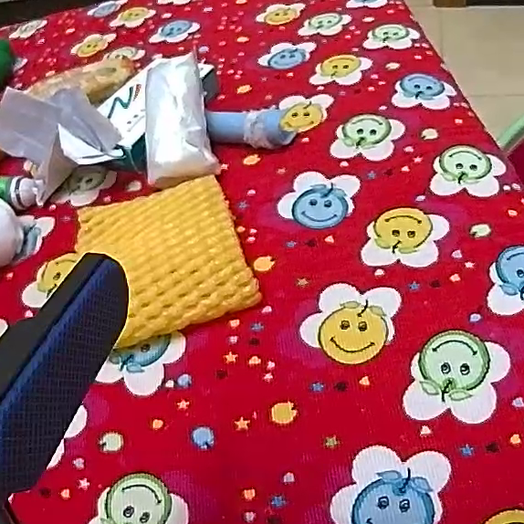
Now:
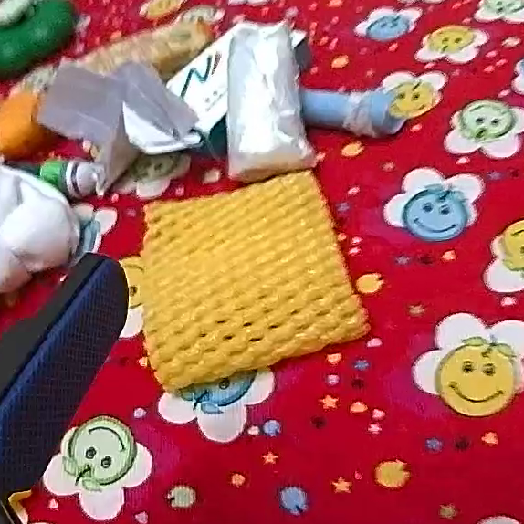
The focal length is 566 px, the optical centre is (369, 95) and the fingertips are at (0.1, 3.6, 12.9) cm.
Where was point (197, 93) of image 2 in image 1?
[121, 117]
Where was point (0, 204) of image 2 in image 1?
out of view
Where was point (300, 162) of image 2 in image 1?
[205, 169]
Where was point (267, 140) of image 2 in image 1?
[177, 151]
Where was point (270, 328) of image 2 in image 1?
[180, 296]
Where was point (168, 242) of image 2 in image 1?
[97, 236]
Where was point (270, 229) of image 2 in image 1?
[179, 219]
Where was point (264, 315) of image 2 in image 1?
[174, 286]
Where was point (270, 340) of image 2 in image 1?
[180, 307]
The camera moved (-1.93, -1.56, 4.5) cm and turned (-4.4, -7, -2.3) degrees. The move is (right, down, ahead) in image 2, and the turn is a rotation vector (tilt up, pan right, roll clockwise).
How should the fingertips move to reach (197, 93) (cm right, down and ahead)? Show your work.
In image 1: (121, 117)
Lens distortion: large, but it has little effect on this depth
Without the rotation = (121, 117) rotated by (4.4, 7, 2.3) degrees = (200, 65)
Shift in y = 65 − 93 = -28 px
Pixels from centre = 65 − 95 = -30 px
Depth = (focal length × move down − pixels from centre × move ahead) ÷ shift = (566 × (-1.56) − (-30) × 4.5) ÷ (-28) = (-882.96 − (-135)) ÷ (-28) = -747.96 ÷ (-28) = 26.7 cm
Right of the camera ≈ -8.4 cm
Down from the camera ≈ -0.1 cm
From the fingertips = (right, down, depth) − fingertips = (-8.4, -0.1, 26.7) − (0.1, 3.6, 12.9) = (-8.5, -3.7, 13.8) cm
Between the fingers? no
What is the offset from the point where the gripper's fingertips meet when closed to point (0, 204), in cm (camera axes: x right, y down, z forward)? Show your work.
In image 1: out of view, so can't triangulate
Depth by eye ≈ 20.2 cm
Right of the camera ≈ -15.8 cm
Down from the camera ≈ 4.7 cm
From the fingertips = (right, down, depth) − fingertips = (-15.8, 4.7, 20.2) − (0.1, 3.6, 12.9) = (-15.9, 1.1, 7.3) cm
Between the fingers? no
